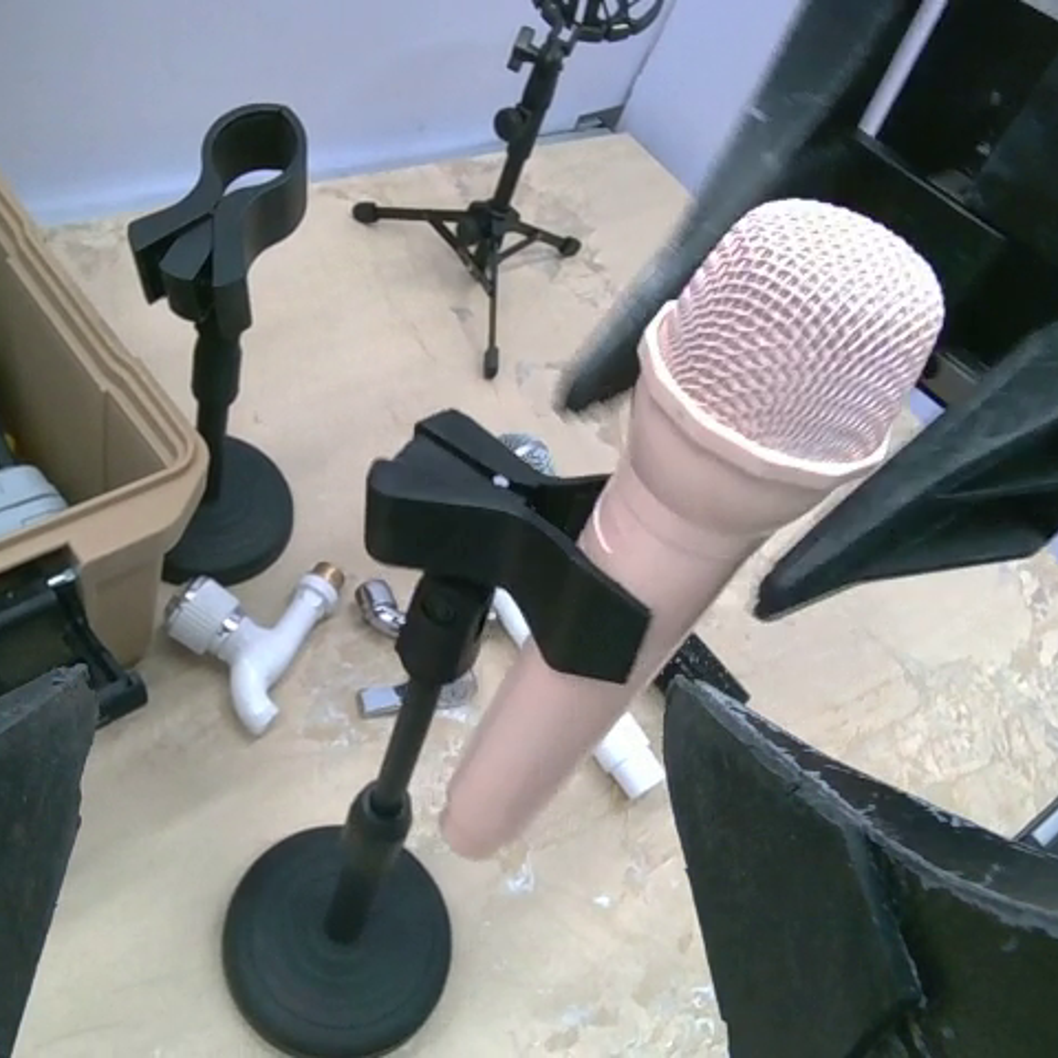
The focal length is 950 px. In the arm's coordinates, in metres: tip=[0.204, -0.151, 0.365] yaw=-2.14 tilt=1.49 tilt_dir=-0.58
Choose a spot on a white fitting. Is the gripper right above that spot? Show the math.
White fitting: pixel (212, 627)
Going straight down, the gripper lands at: (233, 1054)
Gap right in the image ≈ -0.038 m
Gap up in the image ≈ 0.200 m
Image right, in the arm's axes = (cos(yaw), sin(yaw)) = (cos(-2.14), sin(-2.14)) = (-0.539, -0.842)
Image up, in the arm's axes = (-sin(yaw), cos(yaw)) = (0.842, -0.539)
Move = gap right × image right + gap up × image up = -0.038 × (-0.539, -0.842) + 0.200 × (0.842, -0.539) = (0.189, -0.076) m
Goal = tip + move = (0.204, -0.151) + (0.189, -0.076) = (0.393, -0.227) m
Distance to move = √(0.189² + (-0.076)²) = 0.204 m
Lined up (within 0.02 m)? 0.204 ≥ 0.02, so no
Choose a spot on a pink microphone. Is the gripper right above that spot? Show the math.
Pink microphone: pixel (783, 353)
Going straight down, the gripper lands at: (233, 1054)
Gap right in the image ≈ 0.059 m
Gap up in the image ≈ 0.050 m
Image right, in the arm's axes = (cos(yaw), sin(yaw)) = (cos(-2.14), sin(-2.14)) = (-0.539, -0.842)
Image up, in the arm's axes = (-sin(yaw), cos(yaw)) = (0.842, -0.539)
Move = gap right × image right + gap up × image up = 0.059 × (-0.539, -0.842) + 0.050 × (0.842, -0.539) = (0.010, -0.077) m
Goal = tip + move = (0.204, -0.151) + (0.010, -0.077) = (0.214, -0.228) m
Distance to move = √(0.010² + (-0.077)²) = 0.078 m
Lined up (within 0.02 m)? 0.078 ≥ 0.02, so no
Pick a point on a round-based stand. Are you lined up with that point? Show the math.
Round-based stand: pixel (336, 1001)
Going straight down, the gripper lands at: (233, 1054)
Gap right in the image ≈ 0.044 m
Gap up in the image ≈ 0.022 m
Image right, in the arm's axes = (cos(yaw), sin(yaw)) = (cos(-2.14), sin(-2.14)) = (-0.539, -0.842)
Image up, in the arm's axes = (-sin(yaw), cos(yaw)) = (0.842, -0.539)
Move = gap right × image right + gap up × image up = 0.044 × (-0.539, -0.842) + 0.022 × (0.842, -0.539) = (-0.005, -0.049) m
Goal = tip + move = (0.204, -0.151) + (-0.005, -0.049) = (0.199, -0.200) m
Distance to move = √((-0.005)² + (-0.049)²) = 0.049 m
Lined up (within 0.02 m)? 0.049 ≥ 0.02, so no
